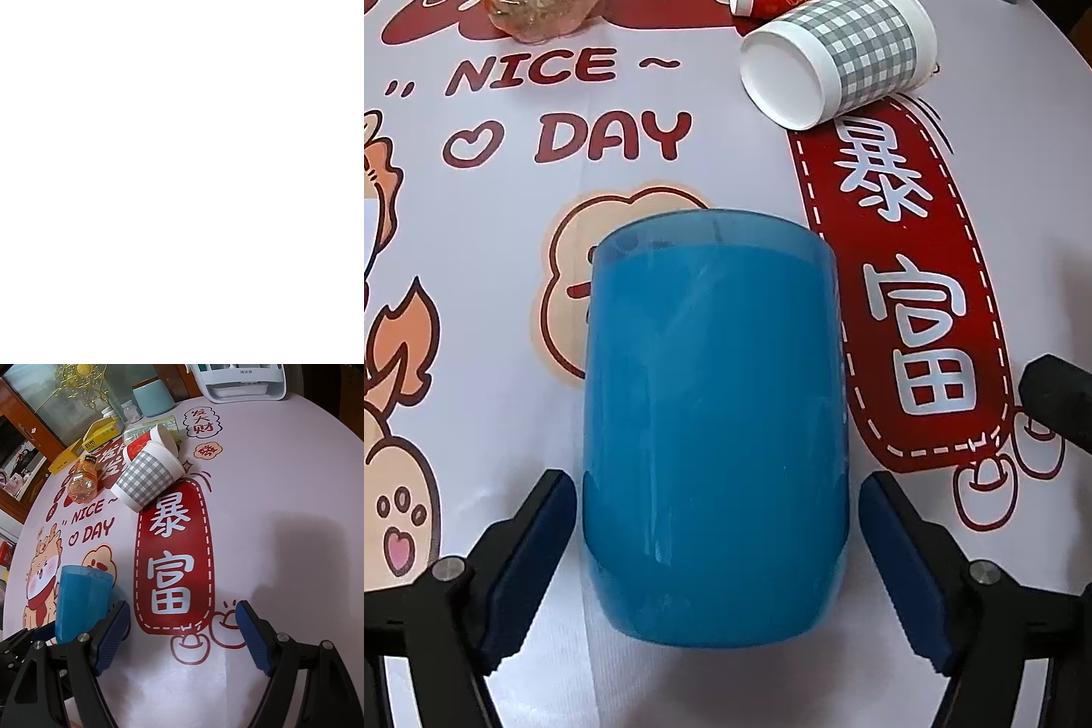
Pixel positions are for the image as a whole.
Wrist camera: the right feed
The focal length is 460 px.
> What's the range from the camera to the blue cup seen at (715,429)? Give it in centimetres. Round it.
9 centimetres
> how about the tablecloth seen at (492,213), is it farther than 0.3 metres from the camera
no
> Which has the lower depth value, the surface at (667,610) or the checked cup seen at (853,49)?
the surface at (667,610)
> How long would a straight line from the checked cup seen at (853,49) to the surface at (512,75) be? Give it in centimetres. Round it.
17 centimetres
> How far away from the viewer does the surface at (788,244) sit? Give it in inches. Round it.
4 inches
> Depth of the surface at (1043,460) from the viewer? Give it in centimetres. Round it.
18 centimetres
